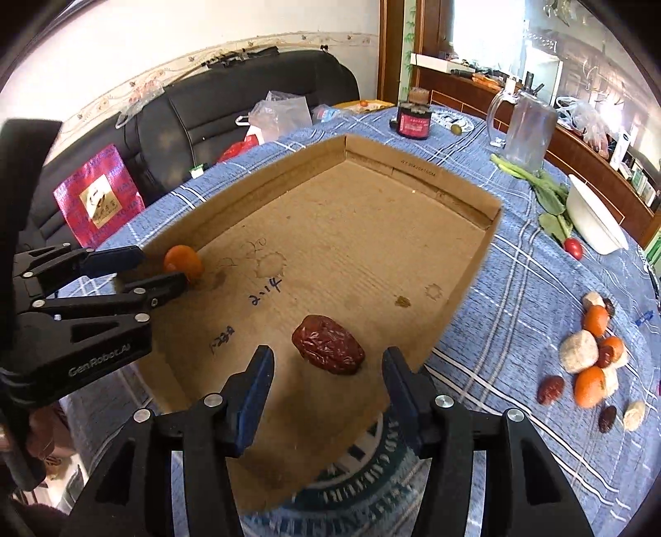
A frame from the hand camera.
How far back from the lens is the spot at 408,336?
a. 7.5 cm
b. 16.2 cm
b
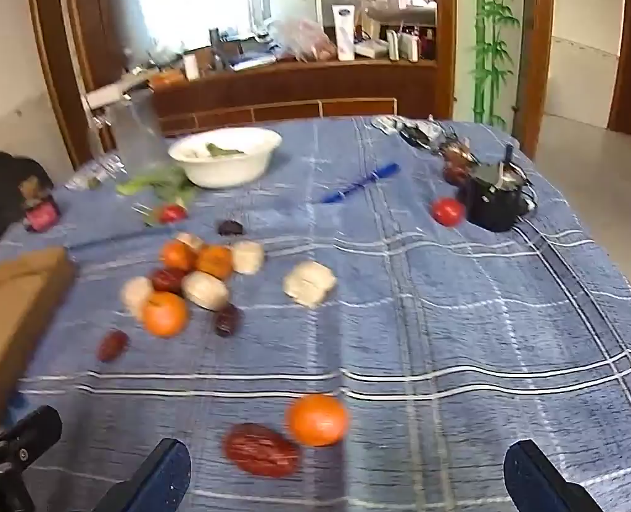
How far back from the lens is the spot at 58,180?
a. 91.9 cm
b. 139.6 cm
b
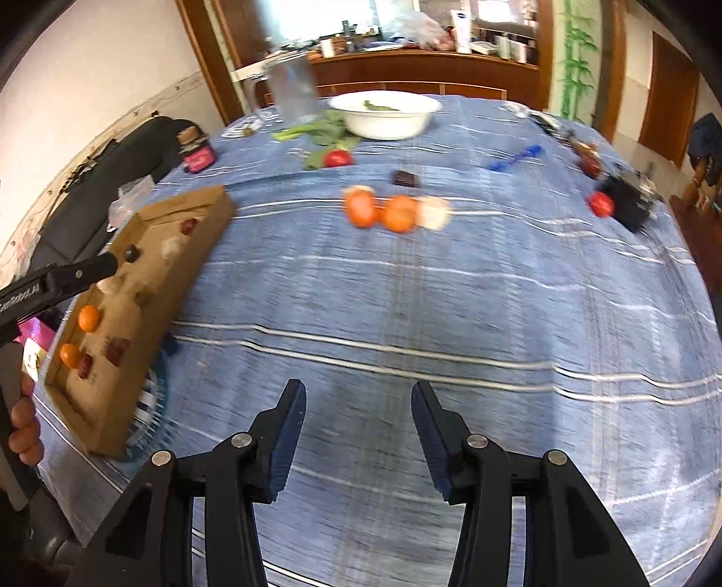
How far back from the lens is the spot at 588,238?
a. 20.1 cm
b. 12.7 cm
a
